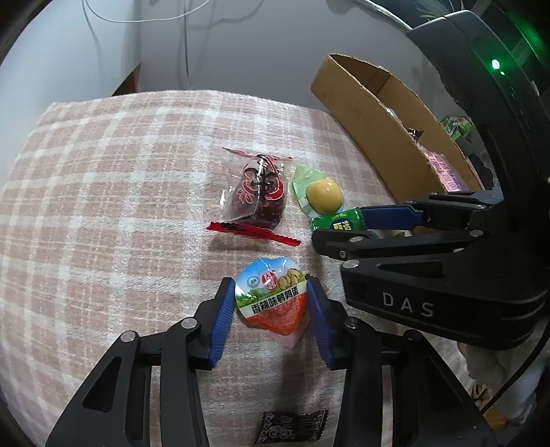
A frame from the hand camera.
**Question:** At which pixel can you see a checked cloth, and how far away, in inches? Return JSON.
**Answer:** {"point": [103, 206], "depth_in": 4.7}

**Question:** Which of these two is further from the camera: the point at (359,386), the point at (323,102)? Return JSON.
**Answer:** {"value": "point at (323,102)"}

